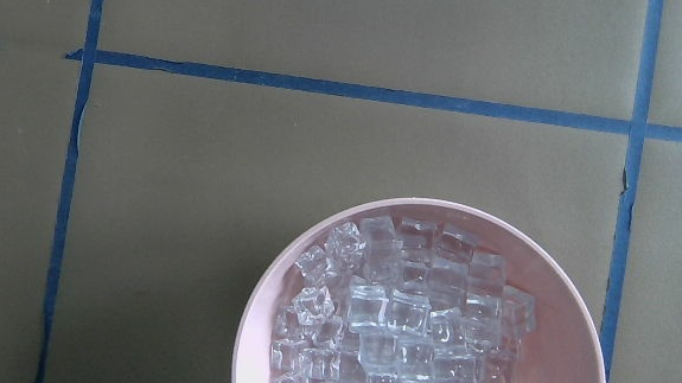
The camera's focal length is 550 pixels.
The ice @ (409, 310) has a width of 26 mm.
